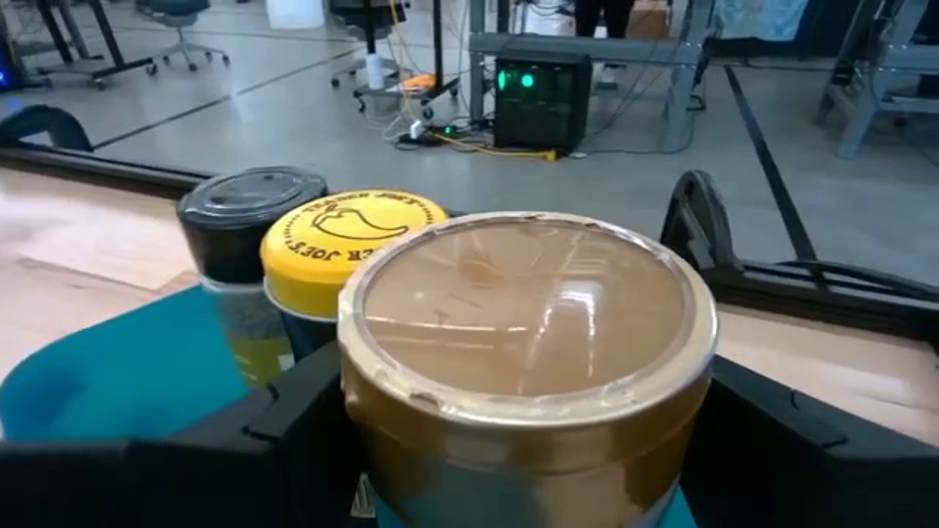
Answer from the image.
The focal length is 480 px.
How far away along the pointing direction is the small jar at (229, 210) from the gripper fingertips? 3.9 centimeters
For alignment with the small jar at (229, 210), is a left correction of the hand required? yep
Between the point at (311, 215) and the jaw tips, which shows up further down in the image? the jaw tips
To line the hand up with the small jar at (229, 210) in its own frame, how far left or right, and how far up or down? left: 8.0 centimeters; up: 2.3 centimeters
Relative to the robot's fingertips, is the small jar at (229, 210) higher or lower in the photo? higher
